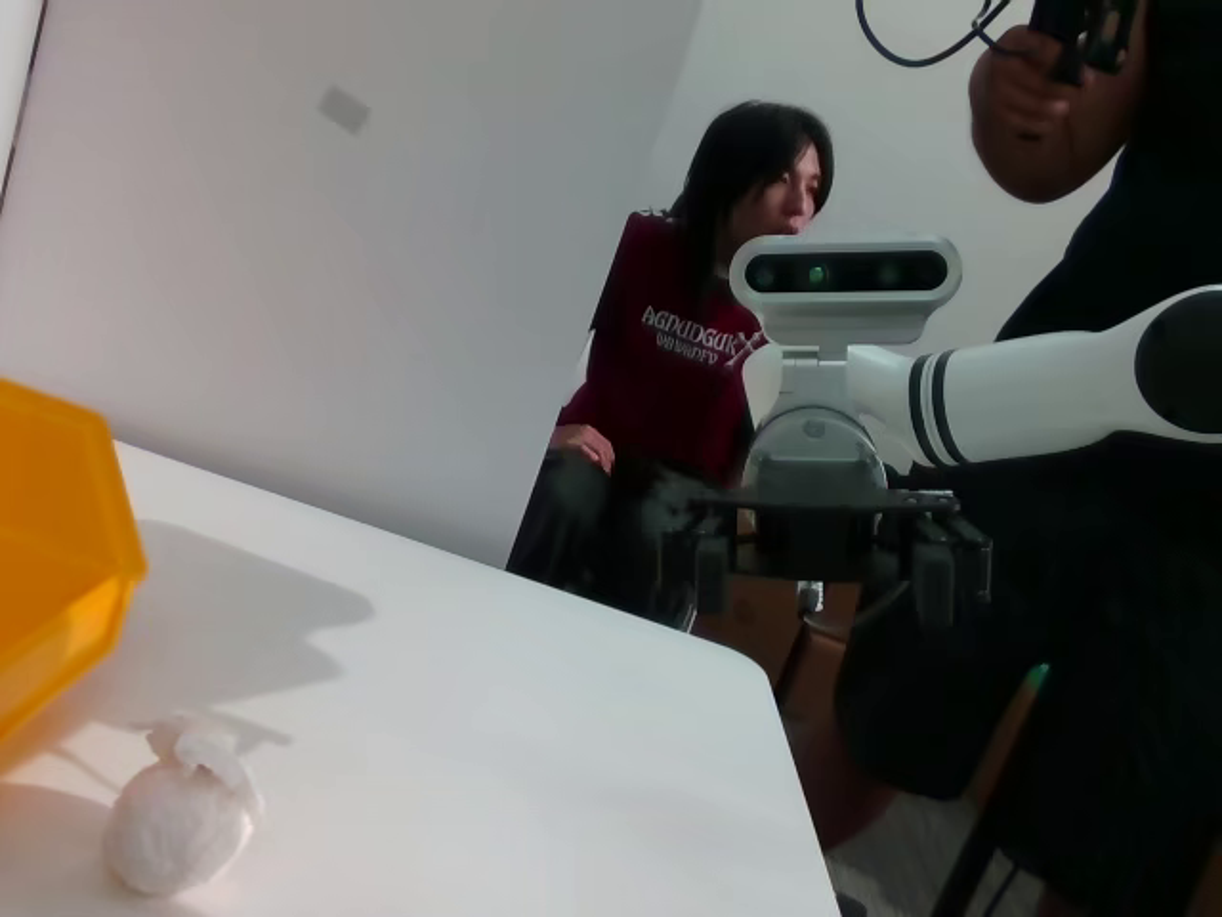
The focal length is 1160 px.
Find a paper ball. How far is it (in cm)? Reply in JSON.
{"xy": [182, 824], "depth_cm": 39.8}
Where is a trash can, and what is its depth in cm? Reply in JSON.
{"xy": [58, 554], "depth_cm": 49.9}
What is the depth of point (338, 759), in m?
0.54
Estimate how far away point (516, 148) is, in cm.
78.9
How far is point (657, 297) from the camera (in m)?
1.80
